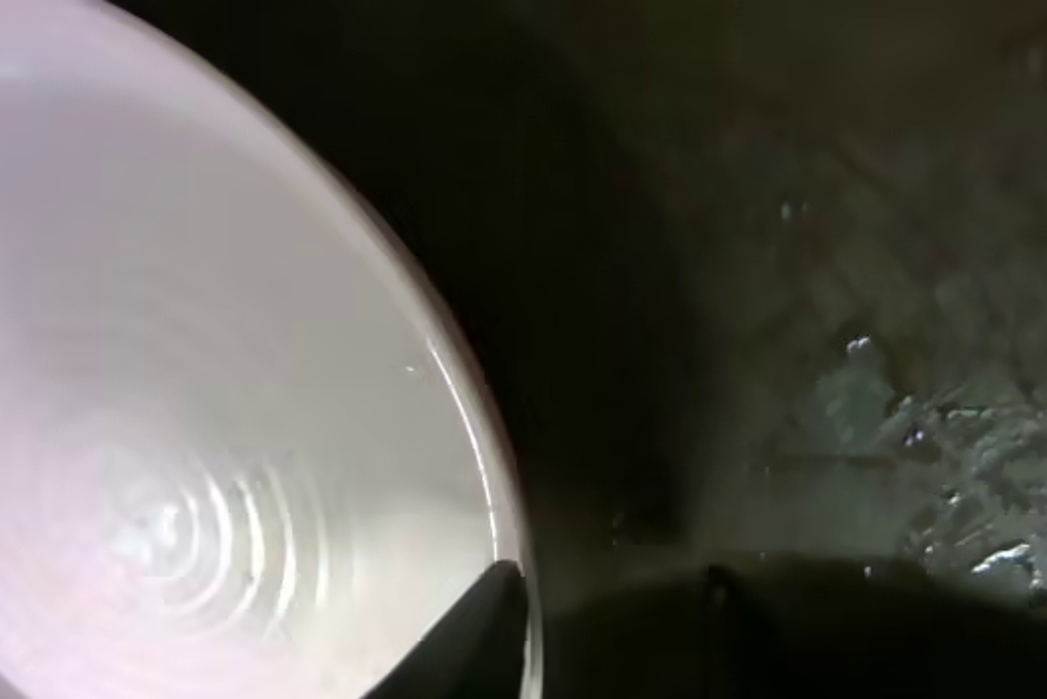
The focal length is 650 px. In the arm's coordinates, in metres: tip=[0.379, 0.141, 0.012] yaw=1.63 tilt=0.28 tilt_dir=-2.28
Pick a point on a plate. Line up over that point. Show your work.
Plate: pixel (193, 381)
Going straight down, the gripper lands at: (626, 538)
Gap right in the image ≈ -0.084 m
Gap up in the image ≈ 0.022 m
Image right, in the arm's axes = (cos(yaw), sin(yaw)) = (cos(1.63), sin(1.63)) = (-0.059, 0.998)
Image up, in the arm's axes = (-sin(yaw), cos(yaw)) = (-0.998, -0.059)
Move = gap right × image right + gap up × image up = -0.084 × (-0.059, 0.998) + 0.022 × (-0.998, -0.059) = (-0.017, -0.085) m
Goal = tip + move = (0.379, 0.141) + (-0.017, -0.085) = (0.362, 0.056) m
Length of the move = √((-0.017)² + (-0.085)²) = 0.087 m
Lined up already (within 0.02 m)? 0.087 ≥ 0.02, so no
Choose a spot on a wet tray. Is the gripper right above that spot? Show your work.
Wet tray: pixel (933, 301)
Going straight down, the gripper lands at: (626, 538)
Gap right in the image ≈ 0.044 m
Gap up in the image ≈ 0.042 m
Image right, in the arm's axes = (cos(yaw), sin(yaw)) = (cos(1.63), sin(1.63)) = (-0.059, 0.998)
Image up, in the arm's axes = (-sin(yaw), cos(yaw)) = (-0.998, -0.059)
Move = gap right × image right + gap up × image up = 0.044 × (-0.059, 0.998) + 0.042 × (-0.998, -0.059) = (-0.045, 0.041) m
Goal = tip + move = (0.379, 0.141) + (-0.045, 0.041) = (0.334, 0.182) m
Length of the move = √((-0.045)² + 0.041²) = 0.061 m
Lined up (within 0.02 m)? 0.061 ≥ 0.02, so no
